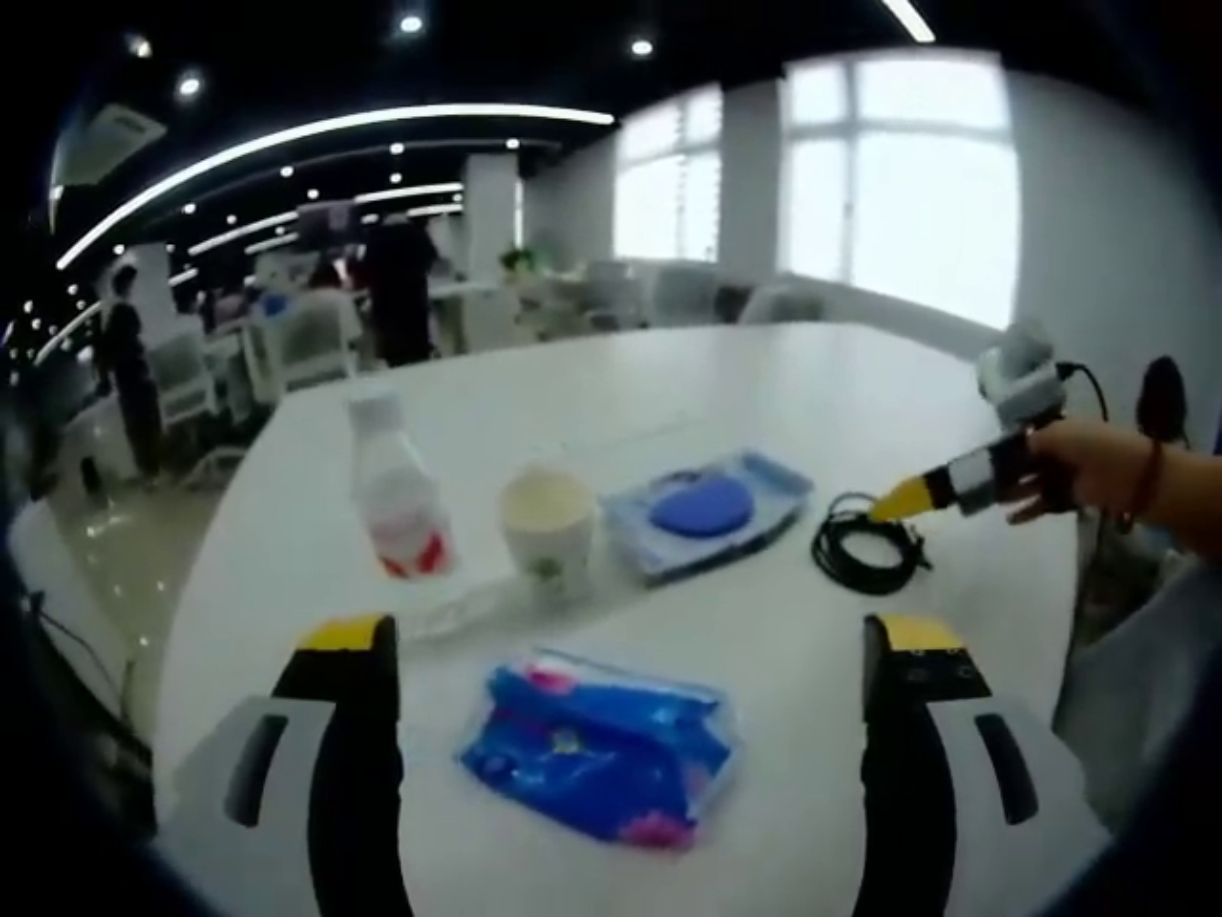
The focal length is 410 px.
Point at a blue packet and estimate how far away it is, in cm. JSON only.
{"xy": [621, 755], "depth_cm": 16.2}
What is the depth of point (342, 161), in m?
3.119
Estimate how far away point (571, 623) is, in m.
0.266
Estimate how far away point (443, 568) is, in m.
0.223
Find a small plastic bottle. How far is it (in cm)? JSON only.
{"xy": [396, 495], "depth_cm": 19.5}
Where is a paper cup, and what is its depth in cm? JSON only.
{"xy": [545, 505], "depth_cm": 26.5}
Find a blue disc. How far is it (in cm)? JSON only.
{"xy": [711, 507], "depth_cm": 37.6}
